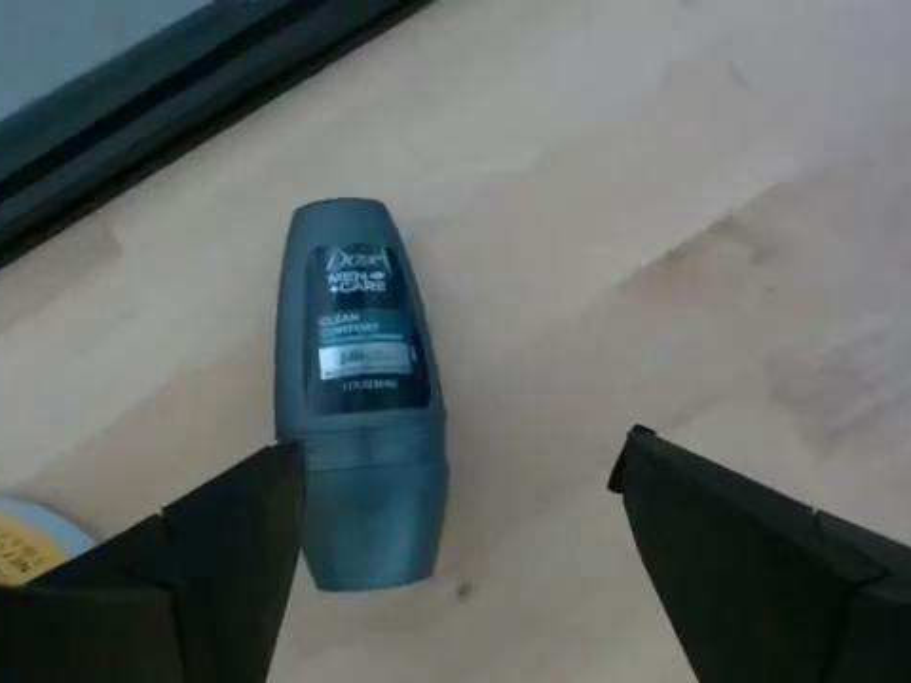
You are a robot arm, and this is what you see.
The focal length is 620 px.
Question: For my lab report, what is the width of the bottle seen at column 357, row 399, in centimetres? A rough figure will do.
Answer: Approximately 4 centimetres.

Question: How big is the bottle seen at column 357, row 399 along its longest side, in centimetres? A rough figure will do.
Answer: Approximately 10 centimetres.

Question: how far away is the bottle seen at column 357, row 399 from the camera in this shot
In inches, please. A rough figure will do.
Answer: Approximately 6 inches.

